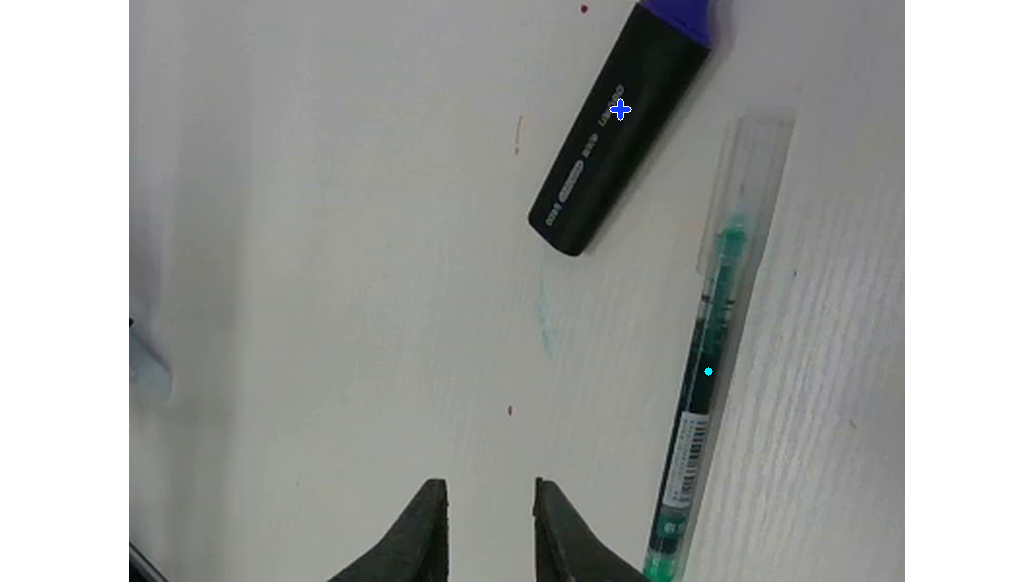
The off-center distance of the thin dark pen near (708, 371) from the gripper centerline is 6.2 centimetres right.
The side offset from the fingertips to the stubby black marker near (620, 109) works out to 3.8 centimetres right.
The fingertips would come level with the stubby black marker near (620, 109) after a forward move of 12.6 centimetres.
